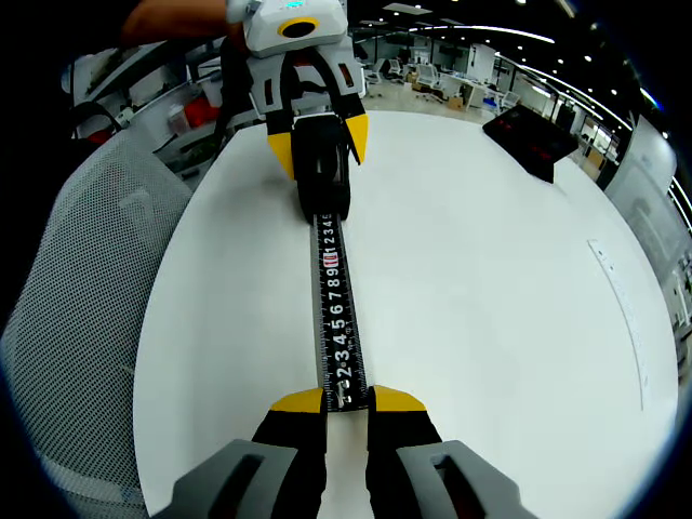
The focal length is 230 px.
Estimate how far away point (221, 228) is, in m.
0.211
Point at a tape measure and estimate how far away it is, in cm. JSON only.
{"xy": [344, 384], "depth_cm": 11.7}
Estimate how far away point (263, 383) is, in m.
0.127
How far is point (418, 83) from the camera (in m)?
3.009
